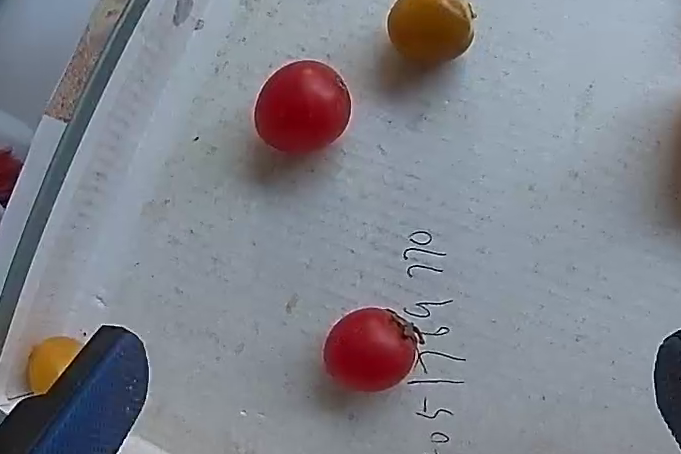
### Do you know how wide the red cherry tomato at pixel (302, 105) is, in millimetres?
Edge to edge, the red cherry tomato at pixel (302, 105) spans 23 millimetres.

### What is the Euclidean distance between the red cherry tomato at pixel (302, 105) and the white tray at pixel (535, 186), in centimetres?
The 3D distance between the red cherry tomato at pixel (302, 105) and the white tray at pixel (535, 186) comes to 6.3 centimetres.

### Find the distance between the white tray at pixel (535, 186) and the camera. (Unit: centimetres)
Looking through the camera, the white tray at pixel (535, 186) is about 15.7 centimetres away.

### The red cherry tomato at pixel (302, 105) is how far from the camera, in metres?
The camera is separated from the red cherry tomato at pixel (302, 105) by 0.145 metres.

